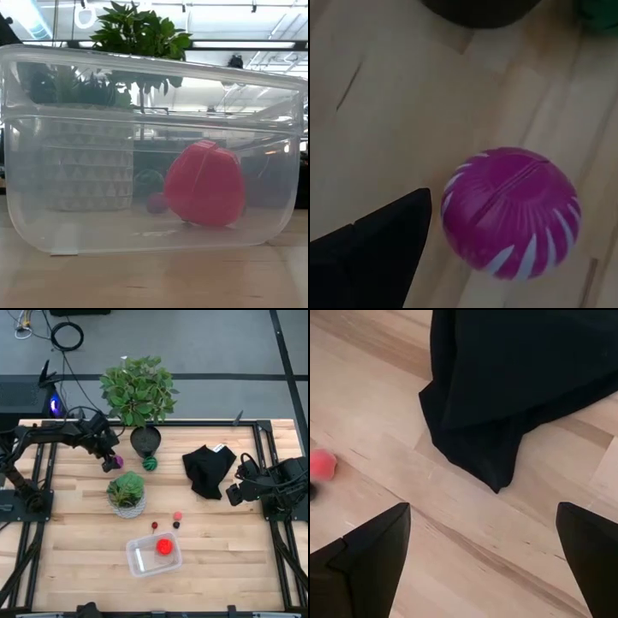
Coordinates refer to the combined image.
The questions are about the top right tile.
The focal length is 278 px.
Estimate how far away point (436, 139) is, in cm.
13.4
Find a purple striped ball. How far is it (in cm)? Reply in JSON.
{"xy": [511, 212], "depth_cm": 9.5}
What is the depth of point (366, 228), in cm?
7.4
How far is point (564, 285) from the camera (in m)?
0.144
